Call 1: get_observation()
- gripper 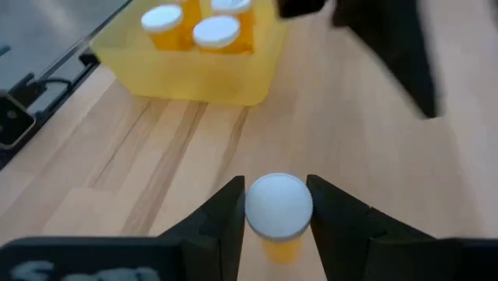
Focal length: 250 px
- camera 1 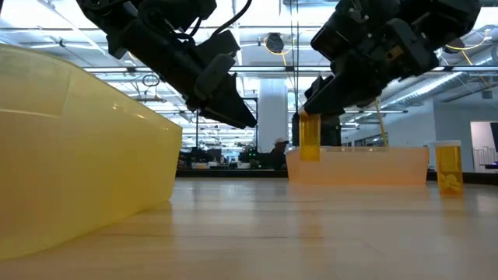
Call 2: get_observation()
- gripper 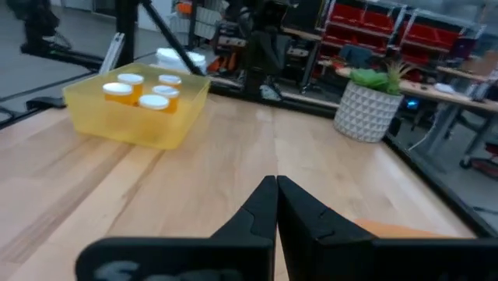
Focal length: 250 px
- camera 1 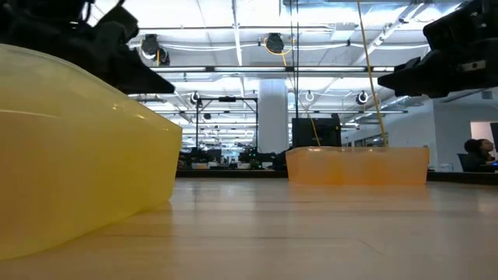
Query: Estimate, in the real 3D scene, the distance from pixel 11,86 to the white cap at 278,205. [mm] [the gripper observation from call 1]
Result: I get 324 millimeters.
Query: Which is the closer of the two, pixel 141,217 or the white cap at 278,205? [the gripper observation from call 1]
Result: The white cap at 278,205, by the look of it.
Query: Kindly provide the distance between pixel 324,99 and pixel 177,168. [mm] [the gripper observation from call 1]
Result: Roughly 161 millimeters.
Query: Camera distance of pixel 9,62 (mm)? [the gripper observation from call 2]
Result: It's 2838 millimeters away.
